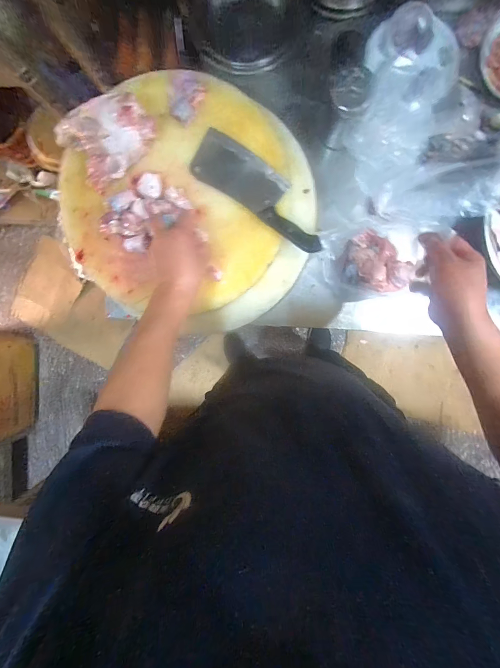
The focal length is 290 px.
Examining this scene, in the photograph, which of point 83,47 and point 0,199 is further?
point 0,199

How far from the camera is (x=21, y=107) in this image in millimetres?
713

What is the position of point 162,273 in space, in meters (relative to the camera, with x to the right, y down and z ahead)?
(-0.139, -0.095, 0.465)

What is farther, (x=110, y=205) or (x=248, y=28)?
(x=248, y=28)

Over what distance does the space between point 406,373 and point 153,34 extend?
1423 millimetres

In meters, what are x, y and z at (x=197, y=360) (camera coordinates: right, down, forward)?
(-0.257, 0.129, 1.450)

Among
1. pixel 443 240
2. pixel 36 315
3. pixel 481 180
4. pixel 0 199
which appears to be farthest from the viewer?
pixel 36 315

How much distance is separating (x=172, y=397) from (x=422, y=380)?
3.830 ft

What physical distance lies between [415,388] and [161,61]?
1446 mm

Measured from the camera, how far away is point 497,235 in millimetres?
597

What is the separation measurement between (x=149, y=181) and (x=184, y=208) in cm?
7.8

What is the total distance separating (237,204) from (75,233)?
0.317m

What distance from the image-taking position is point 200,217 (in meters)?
0.535

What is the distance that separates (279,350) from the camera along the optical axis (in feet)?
4.682

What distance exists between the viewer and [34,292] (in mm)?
1478

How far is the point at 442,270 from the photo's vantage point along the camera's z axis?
0.435 meters

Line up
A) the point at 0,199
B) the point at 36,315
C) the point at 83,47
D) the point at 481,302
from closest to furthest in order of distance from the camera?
the point at 481,302, the point at 83,47, the point at 0,199, the point at 36,315

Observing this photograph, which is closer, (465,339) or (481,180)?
(465,339)

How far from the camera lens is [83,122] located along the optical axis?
1.584 feet

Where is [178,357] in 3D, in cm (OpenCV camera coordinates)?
(-35.1, 11.4, 144.1)

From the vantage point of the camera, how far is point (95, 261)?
0.559 meters

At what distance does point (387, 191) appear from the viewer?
22.64 inches

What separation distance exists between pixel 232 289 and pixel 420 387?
3.853 ft
